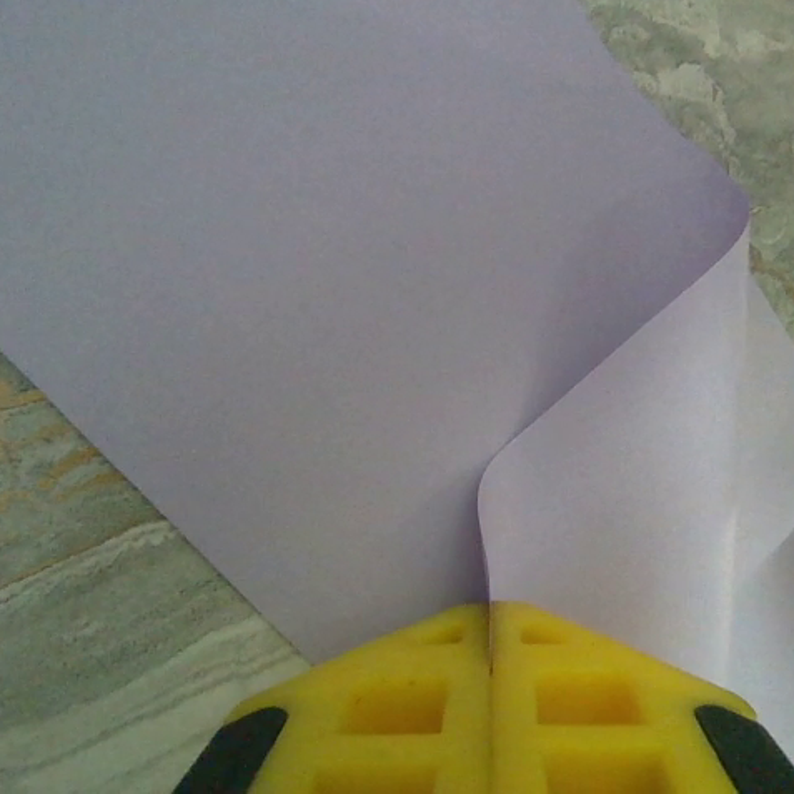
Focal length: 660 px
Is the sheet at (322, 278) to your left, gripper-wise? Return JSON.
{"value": true}
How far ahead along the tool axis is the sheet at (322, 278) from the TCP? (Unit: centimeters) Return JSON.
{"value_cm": 1.8}
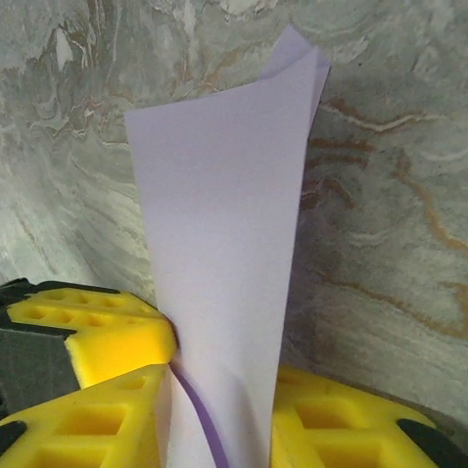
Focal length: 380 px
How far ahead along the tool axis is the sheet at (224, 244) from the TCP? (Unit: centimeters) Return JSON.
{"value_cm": 2.4}
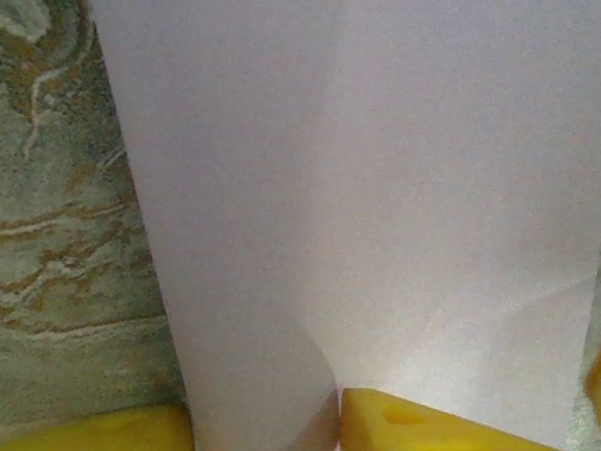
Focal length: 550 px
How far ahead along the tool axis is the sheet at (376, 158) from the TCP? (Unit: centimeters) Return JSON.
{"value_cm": 1.2}
